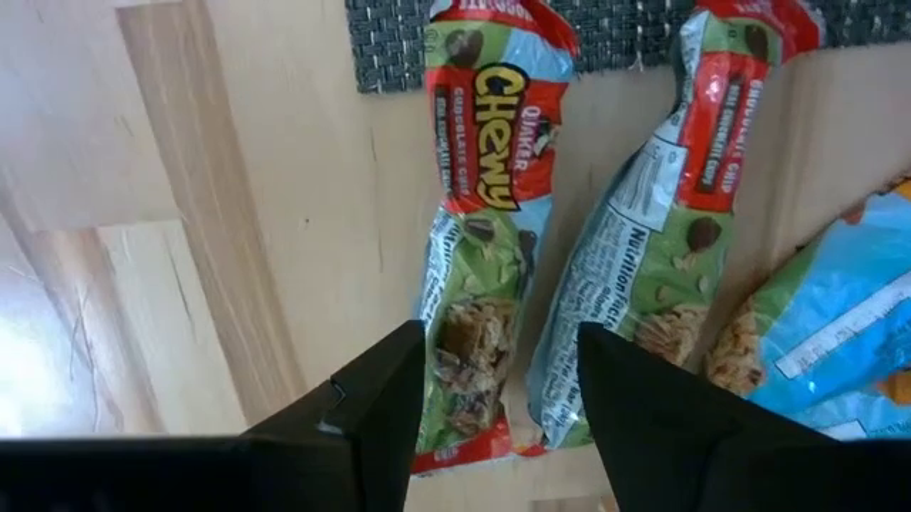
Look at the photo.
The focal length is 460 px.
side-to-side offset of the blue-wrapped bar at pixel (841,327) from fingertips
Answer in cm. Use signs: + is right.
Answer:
8.8
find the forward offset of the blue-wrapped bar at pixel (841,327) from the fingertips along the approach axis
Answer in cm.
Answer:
0.8
